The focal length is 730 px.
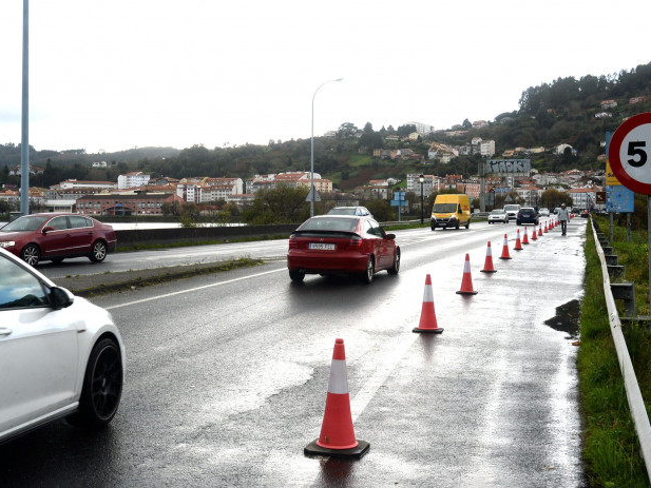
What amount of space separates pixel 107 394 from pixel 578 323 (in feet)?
24.2

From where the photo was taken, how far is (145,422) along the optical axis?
5418 millimetres

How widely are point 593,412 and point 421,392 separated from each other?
1.47 meters

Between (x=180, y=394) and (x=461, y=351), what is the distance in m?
3.57

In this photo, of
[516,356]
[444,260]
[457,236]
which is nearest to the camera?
[516,356]

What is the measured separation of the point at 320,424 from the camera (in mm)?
5454

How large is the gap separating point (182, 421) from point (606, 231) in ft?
104

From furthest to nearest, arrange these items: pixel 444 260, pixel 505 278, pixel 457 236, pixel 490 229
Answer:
pixel 490 229
pixel 457 236
pixel 444 260
pixel 505 278

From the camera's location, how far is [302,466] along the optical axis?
4.55m

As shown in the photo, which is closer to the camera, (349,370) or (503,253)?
(349,370)

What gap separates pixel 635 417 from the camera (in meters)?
4.28

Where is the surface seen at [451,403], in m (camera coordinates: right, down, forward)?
(1.05, 1.33, 6.17)

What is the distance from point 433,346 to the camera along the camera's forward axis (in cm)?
872

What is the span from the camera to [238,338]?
8862 mm

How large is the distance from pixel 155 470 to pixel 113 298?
27.3 ft

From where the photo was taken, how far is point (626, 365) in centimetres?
514

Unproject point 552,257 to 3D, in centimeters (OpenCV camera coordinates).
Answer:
(730, 44, 2379)

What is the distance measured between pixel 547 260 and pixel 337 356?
61.5 feet

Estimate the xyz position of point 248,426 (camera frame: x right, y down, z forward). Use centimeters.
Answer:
(-57, 134, 538)

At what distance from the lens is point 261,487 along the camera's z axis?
13.7ft

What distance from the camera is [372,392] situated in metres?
6.44

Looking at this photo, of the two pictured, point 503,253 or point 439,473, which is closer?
point 439,473
